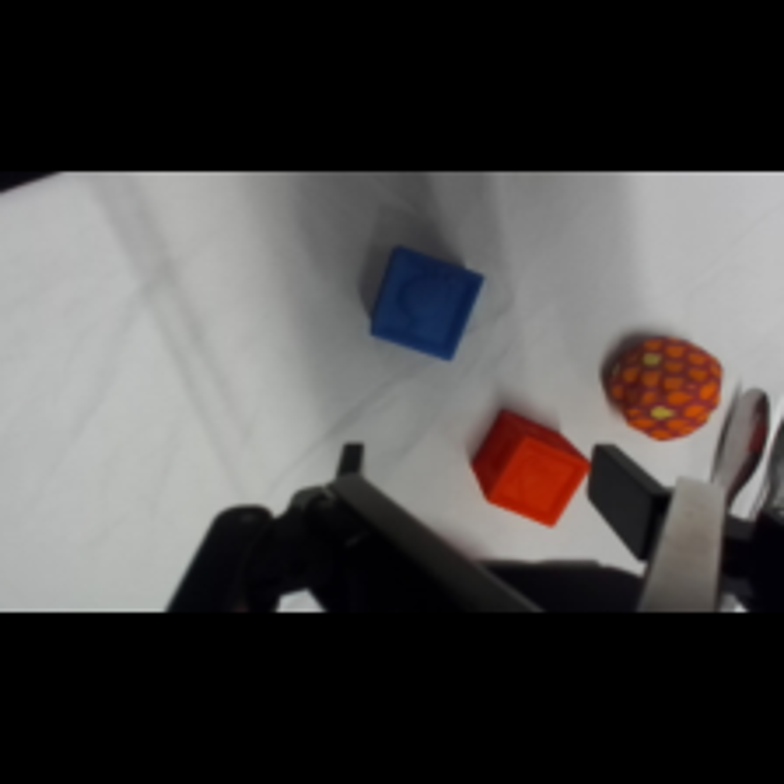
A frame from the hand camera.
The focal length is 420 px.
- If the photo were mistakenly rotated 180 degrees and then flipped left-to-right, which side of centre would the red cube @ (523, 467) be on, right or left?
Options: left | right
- right
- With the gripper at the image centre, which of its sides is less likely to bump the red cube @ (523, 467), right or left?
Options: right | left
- left
